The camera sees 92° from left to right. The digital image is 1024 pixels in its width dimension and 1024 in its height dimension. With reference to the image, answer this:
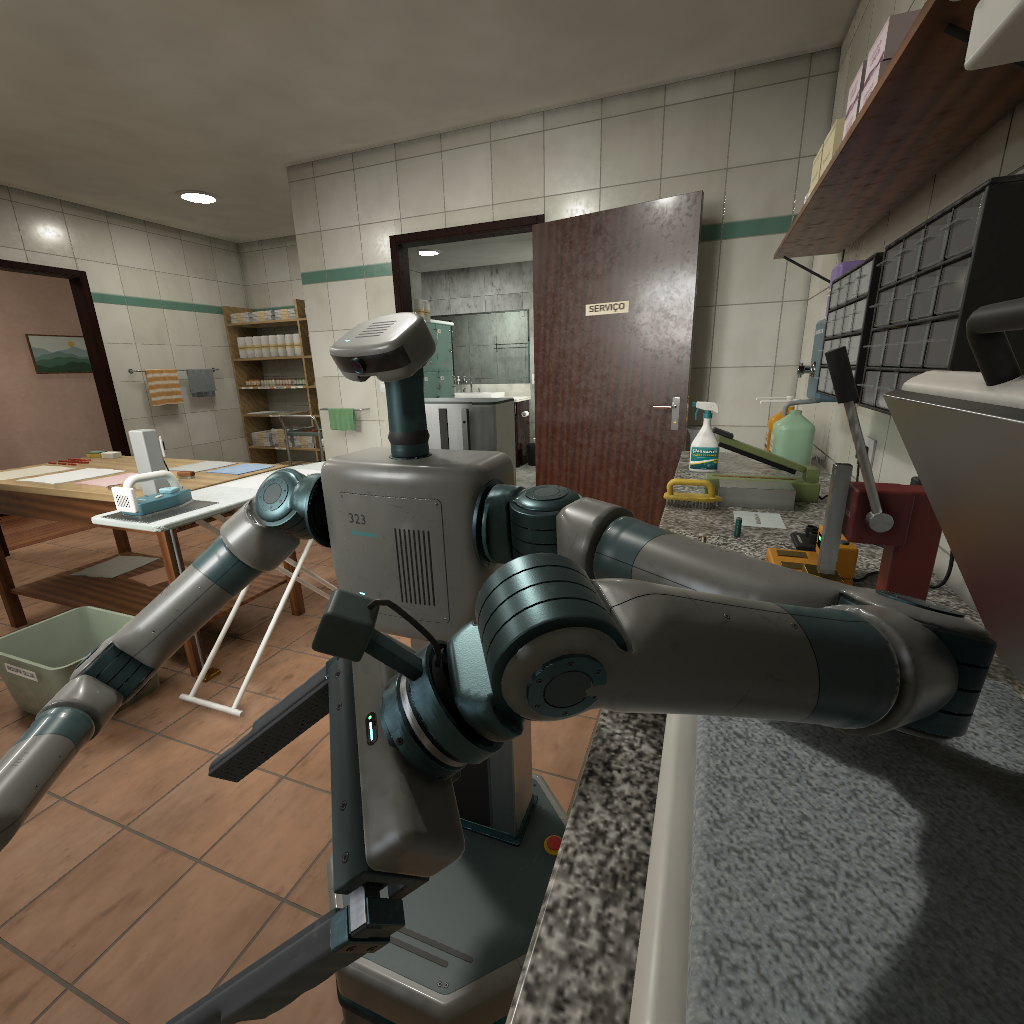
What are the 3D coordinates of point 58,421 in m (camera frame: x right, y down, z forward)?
(-4.858, -0.969, 5.291)

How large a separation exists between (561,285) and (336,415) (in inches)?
76.03

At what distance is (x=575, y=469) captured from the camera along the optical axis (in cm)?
318.2

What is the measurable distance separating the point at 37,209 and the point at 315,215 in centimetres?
233.2

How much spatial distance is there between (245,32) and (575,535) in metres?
2.784

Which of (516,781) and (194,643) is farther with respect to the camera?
(194,643)

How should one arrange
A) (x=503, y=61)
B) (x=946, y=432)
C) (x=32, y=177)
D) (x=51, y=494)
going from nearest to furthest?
1. (x=946, y=432)
2. (x=51, y=494)
3. (x=503, y=61)
4. (x=32, y=177)

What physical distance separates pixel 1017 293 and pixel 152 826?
2.271 metres

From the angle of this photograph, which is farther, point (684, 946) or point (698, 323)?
point (698, 323)

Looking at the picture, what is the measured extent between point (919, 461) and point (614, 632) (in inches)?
17.00

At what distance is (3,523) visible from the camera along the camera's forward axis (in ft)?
15.377

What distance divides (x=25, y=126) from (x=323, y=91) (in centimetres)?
180.9

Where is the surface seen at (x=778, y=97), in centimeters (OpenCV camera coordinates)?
(130.0, -202.2, 241.0)

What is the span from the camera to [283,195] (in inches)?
157.55

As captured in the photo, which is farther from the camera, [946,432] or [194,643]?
[194,643]

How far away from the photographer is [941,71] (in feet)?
2.398

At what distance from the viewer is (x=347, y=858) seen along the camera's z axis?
0.234 meters

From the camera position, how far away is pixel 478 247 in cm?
549.0

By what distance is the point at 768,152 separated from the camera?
2.481m

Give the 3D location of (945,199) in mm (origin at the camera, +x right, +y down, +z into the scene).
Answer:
(953, -687, 1086)

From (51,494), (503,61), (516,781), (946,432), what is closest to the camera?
(946,432)

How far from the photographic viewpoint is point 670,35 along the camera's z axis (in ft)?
7.133

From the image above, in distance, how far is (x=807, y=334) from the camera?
2.532m
